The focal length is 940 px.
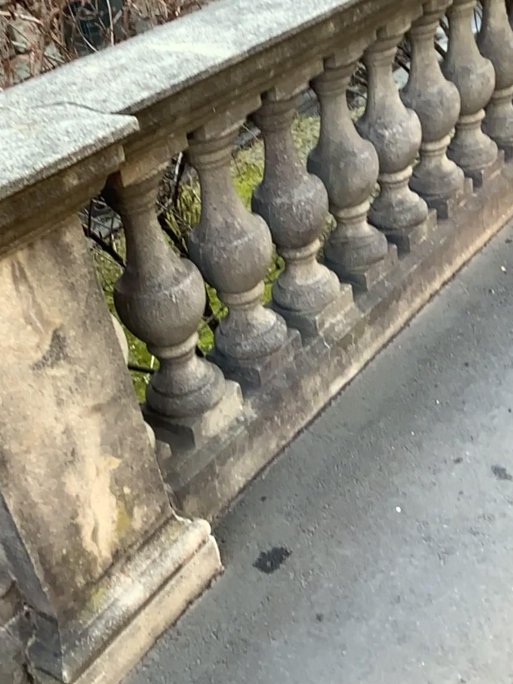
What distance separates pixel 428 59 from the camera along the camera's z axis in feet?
9.10

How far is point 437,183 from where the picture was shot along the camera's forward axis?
115 inches

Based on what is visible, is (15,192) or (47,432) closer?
(15,192)

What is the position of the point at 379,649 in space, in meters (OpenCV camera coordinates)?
(0.24, 0.59, 1.87)

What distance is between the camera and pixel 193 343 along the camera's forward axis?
2228 millimetres

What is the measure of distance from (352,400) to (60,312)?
3.62 feet

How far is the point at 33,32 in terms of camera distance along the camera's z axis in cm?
221

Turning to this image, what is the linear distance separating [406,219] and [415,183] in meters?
0.13

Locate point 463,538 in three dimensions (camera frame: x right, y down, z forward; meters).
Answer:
(0.45, 0.43, 2.08)

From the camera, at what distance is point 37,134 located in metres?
1.57

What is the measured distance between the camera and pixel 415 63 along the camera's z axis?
273 centimetres

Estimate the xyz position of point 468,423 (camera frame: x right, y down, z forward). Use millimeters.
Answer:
(539, 206, 2399)

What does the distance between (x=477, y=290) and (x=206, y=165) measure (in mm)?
1252

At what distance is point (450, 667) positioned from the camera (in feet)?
5.95

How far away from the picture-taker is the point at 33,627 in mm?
1841

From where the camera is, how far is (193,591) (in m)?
2.03

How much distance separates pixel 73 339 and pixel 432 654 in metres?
0.91

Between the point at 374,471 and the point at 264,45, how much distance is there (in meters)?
1.04

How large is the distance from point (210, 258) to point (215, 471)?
0.50 meters
